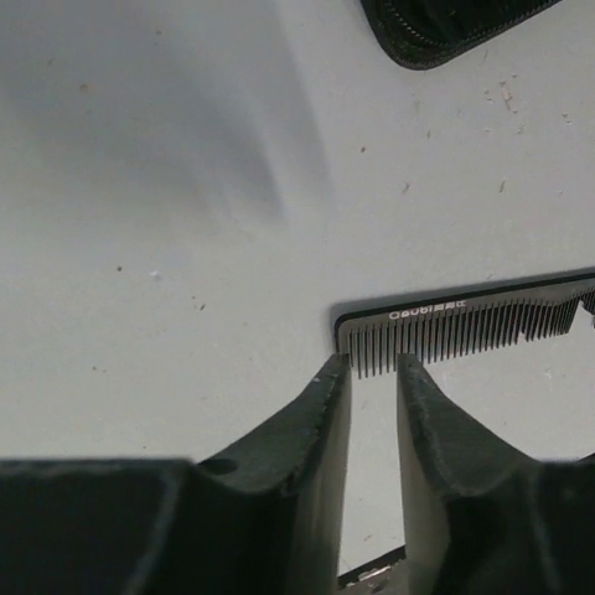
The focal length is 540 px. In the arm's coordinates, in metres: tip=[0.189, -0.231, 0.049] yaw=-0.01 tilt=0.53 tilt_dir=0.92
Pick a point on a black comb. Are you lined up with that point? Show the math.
Black comb: at (459, 325)
Going straight down, the gripper lands at: (332, 302)
Error right in the picture ≈ 0.049 m
Error up in the picture ≈ -0.018 m
Picture right, in the arm's axes = (cos(yaw), sin(yaw)) = (cos(-0.01), sin(-0.01)) = (1.000, -0.010)
Picture up, in the arm's axes = (-sin(yaw), cos(yaw)) = (0.010, 1.000)
Move = error right × picture right + error up × picture up = 0.049 × (1.000, -0.010) + (-0.018) × (0.010, 1.000) = (0.049, -0.018) m
New position = tip + move = (0.189, -0.231) + (0.049, -0.018) = (0.238, -0.249) m
Length of the move = √(0.049² + (-0.018)²) = 0.052 m
Lined up (within 0.02 m)? 0.052 ≥ 0.02, so no
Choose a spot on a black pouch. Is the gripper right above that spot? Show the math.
Black pouch: at (425, 30)
Going straight down, the gripper lands at: (332, 302)
Error right in the picture ≈ 0.029 m
Error up in the picture ≈ 0.084 m
Picture right, in the arm's axes = (cos(yaw), sin(yaw)) = (cos(-0.01), sin(-0.01)) = (1.000, -0.010)
Picture up, in the arm's axes = (-sin(yaw), cos(yaw)) = (0.010, 1.000)
Move = error right × picture right + error up × picture up = 0.029 × (1.000, -0.010) + 0.084 × (0.010, 1.000) = (0.030, 0.084) m
New position = tip + move = (0.189, -0.231) + (0.030, 0.084) = (0.219, -0.147) m
Length of the move = √(0.030² + 0.084²) = 0.089 m
Lined up (within 0.02 m)? 0.089 ≥ 0.02, so no
